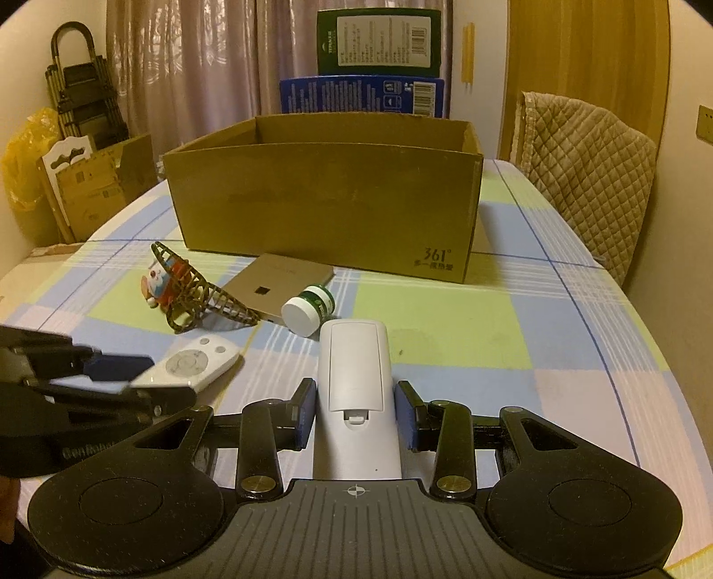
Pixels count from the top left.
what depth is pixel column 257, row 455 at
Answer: 6.8 cm
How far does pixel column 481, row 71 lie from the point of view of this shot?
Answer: 73.9 cm
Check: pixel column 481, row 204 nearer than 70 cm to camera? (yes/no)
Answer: yes
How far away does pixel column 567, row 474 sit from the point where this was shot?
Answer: 5.3 cm
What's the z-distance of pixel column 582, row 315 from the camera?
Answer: 27.5 cm
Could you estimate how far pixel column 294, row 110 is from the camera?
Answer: 50.8 cm
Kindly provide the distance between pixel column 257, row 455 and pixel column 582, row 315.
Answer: 32.2 cm
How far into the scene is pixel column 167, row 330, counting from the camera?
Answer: 27.0 cm
